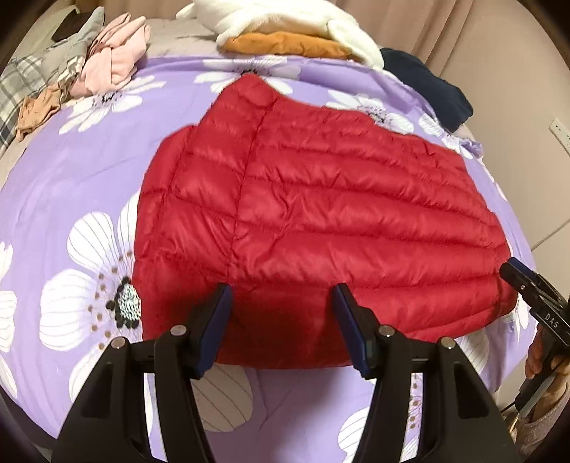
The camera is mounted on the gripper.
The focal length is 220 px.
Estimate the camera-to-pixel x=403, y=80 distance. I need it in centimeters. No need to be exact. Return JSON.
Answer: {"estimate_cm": 44}
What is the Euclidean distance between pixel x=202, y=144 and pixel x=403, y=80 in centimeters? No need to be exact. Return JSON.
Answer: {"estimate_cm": 63}
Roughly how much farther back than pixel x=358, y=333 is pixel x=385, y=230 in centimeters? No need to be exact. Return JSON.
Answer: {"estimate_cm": 6}
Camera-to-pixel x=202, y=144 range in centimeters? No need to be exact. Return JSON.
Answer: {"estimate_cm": 13}
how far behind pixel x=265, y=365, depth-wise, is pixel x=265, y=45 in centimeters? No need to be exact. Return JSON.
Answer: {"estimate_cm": 24}
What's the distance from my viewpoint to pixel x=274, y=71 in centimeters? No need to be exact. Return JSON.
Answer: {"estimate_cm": 40}
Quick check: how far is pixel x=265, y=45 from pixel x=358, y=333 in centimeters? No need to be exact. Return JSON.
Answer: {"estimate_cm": 53}
